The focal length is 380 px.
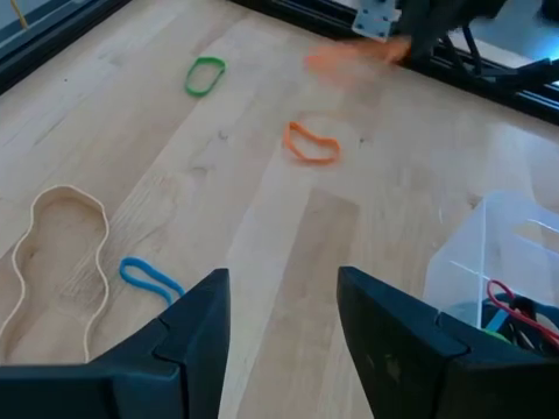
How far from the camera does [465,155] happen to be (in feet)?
1.486

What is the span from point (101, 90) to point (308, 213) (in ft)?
0.787

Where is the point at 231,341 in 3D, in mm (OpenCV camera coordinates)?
(-33, 91, 255)

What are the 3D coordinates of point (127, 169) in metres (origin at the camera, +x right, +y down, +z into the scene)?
(-0.132, -0.035, 0.317)

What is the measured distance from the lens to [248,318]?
0.879ft

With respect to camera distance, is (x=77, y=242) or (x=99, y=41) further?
(x=99, y=41)

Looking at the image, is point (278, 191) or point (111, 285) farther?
point (278, 191)

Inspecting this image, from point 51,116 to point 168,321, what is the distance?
33.7 cm

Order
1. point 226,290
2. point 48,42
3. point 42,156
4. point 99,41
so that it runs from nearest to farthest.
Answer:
point 226,290
point 42,156
point 48,42
point 99,41

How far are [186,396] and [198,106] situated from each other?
363mm

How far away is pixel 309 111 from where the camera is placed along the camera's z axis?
1.407 ft

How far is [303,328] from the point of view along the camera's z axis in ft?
0.901

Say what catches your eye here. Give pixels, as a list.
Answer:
- tan band (58, 274)

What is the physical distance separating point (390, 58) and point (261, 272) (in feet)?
1.286

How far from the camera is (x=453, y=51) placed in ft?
1.770

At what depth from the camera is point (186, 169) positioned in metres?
0.334

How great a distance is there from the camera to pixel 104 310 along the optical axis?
24.3 centimetres

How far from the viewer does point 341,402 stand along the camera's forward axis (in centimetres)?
25.1
